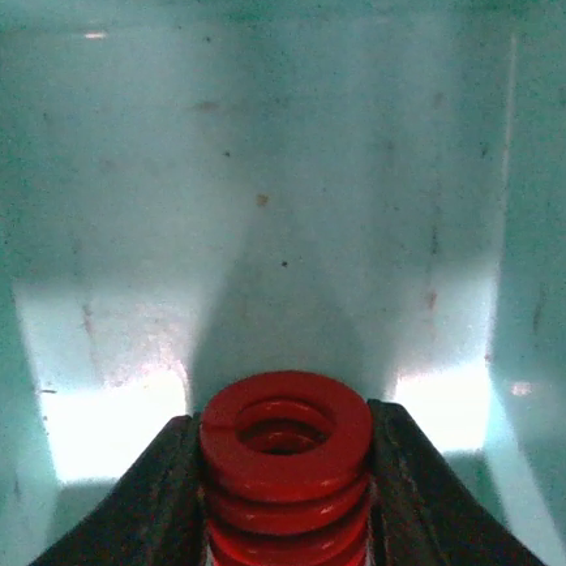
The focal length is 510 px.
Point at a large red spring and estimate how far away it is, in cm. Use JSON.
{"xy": [286, 436], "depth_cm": 9.6}
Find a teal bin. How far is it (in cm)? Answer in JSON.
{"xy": [162, 175], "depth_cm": 8.9}
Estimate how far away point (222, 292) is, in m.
0.096
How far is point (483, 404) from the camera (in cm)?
10.6
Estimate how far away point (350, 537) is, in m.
0.083
